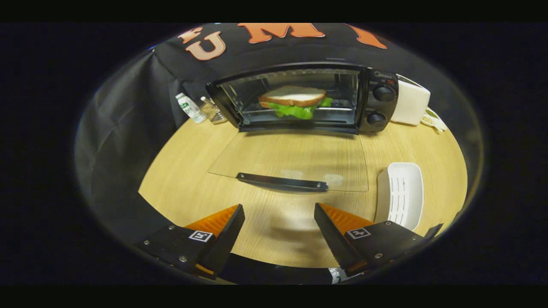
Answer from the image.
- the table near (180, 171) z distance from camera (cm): 34.4
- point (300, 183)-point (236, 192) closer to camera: point (300, 183)
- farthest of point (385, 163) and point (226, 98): point (226, 98)
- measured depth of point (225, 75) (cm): 21.8
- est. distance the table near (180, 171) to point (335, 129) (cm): 42.9
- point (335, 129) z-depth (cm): 26.2
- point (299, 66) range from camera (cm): 16.8
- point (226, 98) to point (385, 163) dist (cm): 36.0
